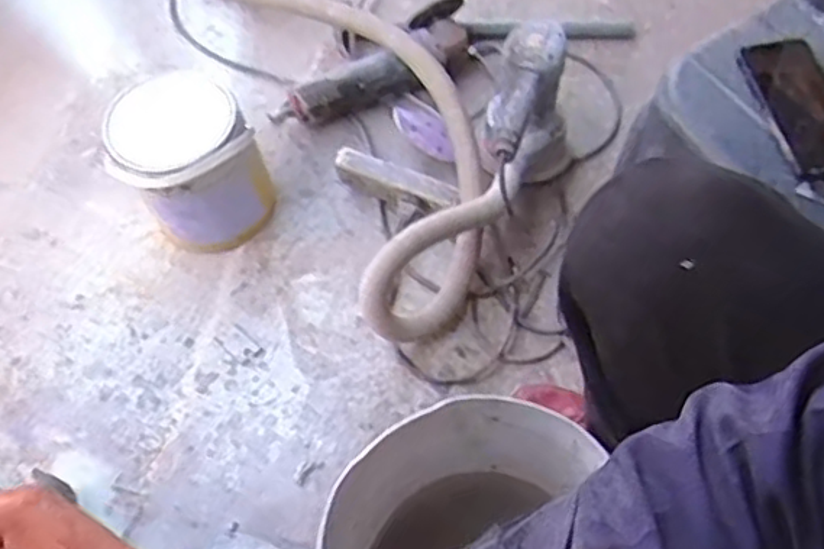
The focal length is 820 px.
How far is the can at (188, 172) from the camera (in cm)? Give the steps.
Edges: (125, 91), (256, 233)
Real size ≈ 24.6 cm
Size in the image = sqrt((256 - 125)^2 + (233 - 91)^2) = 193 px
Distance from the camera = focal length * real size / size in the image = 820 * 24.6 / 193 = 104.5 cm
